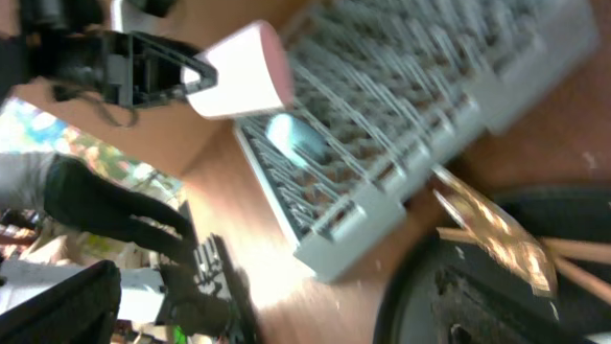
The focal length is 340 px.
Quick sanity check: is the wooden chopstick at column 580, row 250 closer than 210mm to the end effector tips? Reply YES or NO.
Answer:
NO
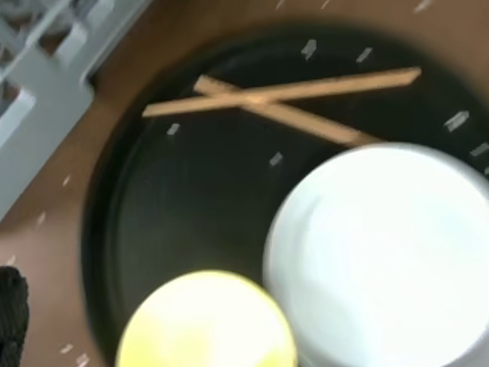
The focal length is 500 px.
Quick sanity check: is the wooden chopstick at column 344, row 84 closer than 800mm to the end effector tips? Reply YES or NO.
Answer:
YES
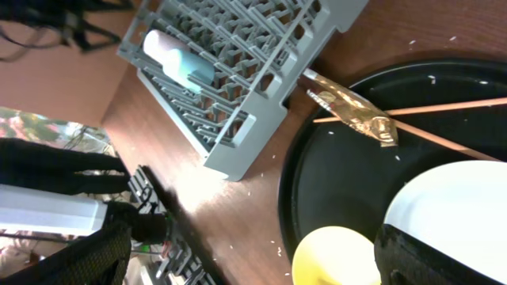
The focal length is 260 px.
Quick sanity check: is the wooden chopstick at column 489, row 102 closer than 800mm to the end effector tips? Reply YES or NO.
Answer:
YES
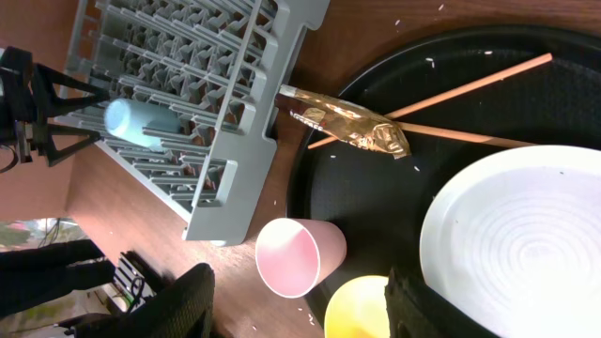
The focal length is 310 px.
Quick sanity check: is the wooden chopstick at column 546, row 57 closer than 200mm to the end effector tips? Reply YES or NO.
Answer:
NO
